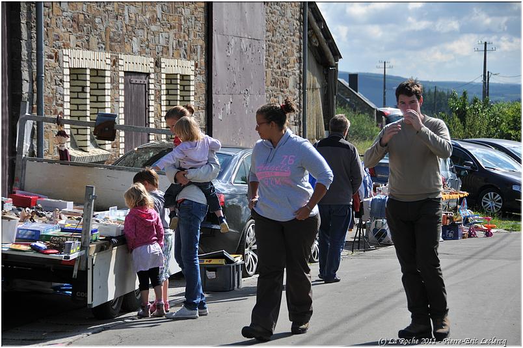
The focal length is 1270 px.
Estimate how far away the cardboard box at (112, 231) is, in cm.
1117.2
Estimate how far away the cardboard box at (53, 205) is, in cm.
1350.3
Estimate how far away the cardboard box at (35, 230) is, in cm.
1122.2
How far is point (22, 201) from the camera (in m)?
13.69
